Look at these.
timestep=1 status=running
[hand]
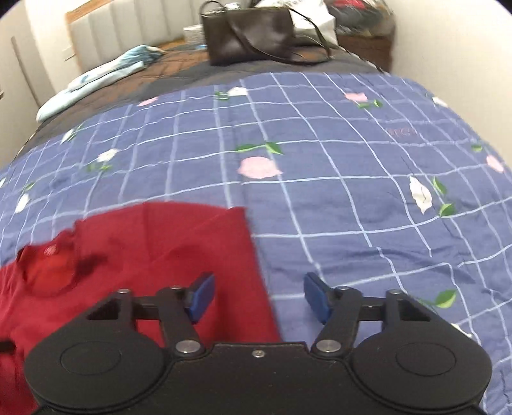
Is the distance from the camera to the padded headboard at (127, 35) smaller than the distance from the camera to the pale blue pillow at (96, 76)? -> No.
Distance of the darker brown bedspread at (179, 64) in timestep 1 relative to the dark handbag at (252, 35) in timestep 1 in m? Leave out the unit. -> 0.353
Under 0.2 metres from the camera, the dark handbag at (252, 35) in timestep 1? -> No.
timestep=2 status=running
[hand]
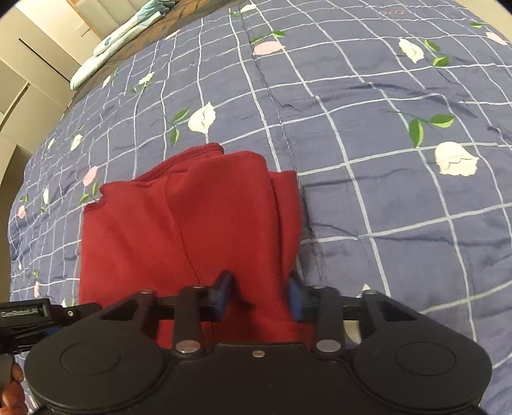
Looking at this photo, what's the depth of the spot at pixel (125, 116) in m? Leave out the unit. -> 0.374
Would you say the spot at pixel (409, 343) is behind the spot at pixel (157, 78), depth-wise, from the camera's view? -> No.
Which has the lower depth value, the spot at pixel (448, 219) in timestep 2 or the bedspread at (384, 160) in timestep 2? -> spot at pixel (448, 219) in timestep 2
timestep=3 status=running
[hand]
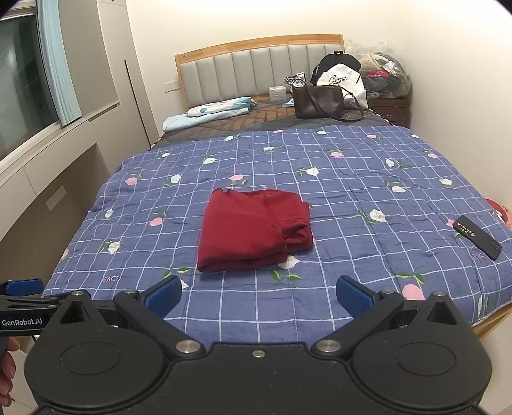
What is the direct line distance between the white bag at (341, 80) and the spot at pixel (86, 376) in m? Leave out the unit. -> 1.821
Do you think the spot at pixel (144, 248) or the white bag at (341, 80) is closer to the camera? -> spot at pixel (144, 248)
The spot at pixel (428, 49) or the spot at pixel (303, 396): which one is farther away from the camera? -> spot at pixel (428, 49)
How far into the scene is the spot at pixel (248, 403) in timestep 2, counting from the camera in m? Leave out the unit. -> 0.038
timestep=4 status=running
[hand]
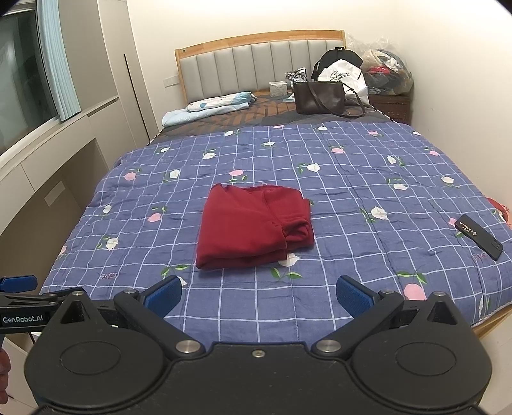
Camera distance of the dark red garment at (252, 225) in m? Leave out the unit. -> 0.523
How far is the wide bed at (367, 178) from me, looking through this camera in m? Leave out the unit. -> 0.702
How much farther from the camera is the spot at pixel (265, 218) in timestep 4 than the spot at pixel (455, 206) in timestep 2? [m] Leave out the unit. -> 0.394
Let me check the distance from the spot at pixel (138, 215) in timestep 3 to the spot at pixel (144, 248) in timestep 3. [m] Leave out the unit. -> 0.201
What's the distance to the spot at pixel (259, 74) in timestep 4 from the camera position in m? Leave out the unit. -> 1.807
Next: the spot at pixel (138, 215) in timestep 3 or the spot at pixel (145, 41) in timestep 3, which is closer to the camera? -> spot at pixel (138, 215) in timestep 3
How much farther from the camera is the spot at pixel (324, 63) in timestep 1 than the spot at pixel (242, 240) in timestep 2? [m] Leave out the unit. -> 0.464
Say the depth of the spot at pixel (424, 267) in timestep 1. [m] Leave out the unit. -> 0.197
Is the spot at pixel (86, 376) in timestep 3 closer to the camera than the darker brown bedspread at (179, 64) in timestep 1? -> Yes.
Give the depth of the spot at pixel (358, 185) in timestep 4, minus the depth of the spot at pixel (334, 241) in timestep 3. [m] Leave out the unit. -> 0.139
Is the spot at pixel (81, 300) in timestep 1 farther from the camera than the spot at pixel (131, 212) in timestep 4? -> No.
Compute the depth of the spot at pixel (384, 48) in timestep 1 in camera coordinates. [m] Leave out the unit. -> 1.174
